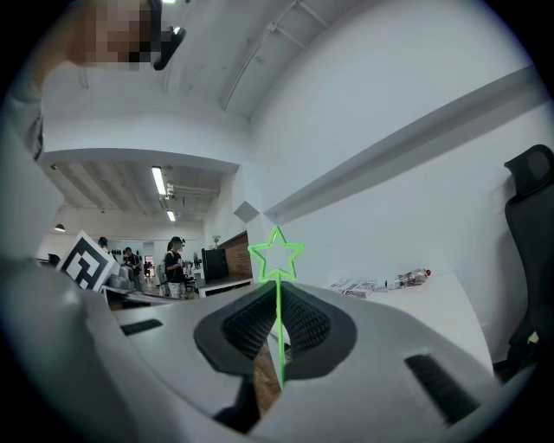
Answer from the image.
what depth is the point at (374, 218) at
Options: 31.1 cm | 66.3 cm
66.3 cm
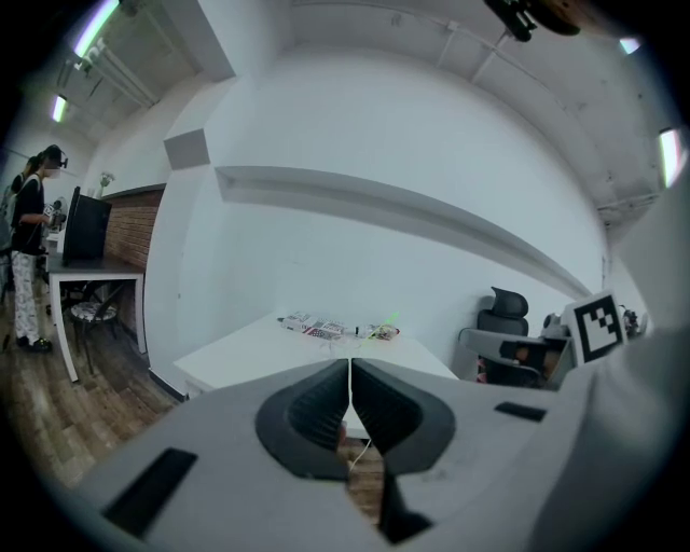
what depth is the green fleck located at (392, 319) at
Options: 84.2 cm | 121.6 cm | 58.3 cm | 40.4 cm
84.2 cm
